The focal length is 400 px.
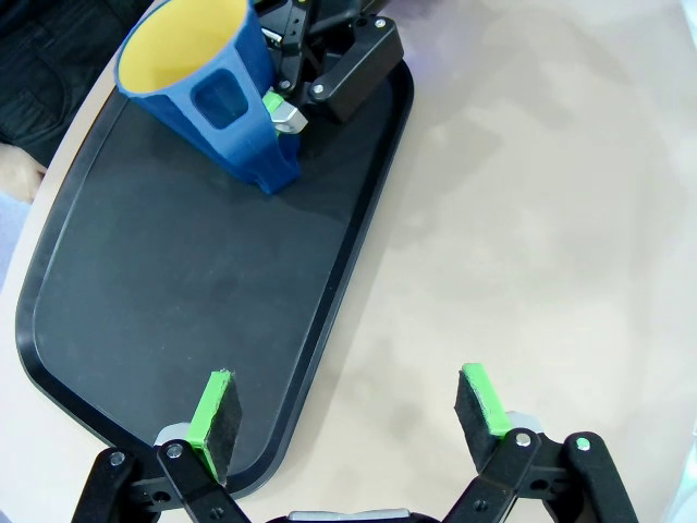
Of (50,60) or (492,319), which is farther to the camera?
(50,60)

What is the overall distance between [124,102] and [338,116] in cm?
24.6

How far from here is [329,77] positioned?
0.173 meters

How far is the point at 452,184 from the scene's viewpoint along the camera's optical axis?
0.249m

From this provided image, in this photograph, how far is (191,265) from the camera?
0.838ft

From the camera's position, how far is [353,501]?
0.698 feet

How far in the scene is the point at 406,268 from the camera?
0.241 m

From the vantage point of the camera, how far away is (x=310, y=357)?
0.723 ft

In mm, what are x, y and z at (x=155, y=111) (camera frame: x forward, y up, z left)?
(164, 75, 92)

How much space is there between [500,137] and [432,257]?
10.2 cm

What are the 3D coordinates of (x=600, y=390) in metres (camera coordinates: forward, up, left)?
(0.208, -0.078, -0.163)

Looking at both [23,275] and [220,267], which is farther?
[23,275]

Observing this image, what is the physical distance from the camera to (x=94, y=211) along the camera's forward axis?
279 mm

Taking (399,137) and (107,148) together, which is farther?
(107,148)

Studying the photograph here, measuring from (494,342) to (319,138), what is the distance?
0.178 meters

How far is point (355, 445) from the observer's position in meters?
0.221

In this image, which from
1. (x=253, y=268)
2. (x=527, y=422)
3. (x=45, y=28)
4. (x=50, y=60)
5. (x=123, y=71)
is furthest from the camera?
(x=50, y=60)

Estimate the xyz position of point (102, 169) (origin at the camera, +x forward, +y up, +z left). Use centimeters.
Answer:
(28.7, 8.5, 21.0)

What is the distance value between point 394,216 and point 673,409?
245 mm

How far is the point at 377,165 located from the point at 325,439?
17.8cm

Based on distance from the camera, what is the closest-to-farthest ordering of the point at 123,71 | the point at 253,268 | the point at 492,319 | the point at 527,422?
the point at 527,422 < the point at 123,71 < the point at 492,319 < the point at 253,268

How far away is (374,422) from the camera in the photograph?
0.731ft

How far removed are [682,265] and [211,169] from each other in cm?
35.7
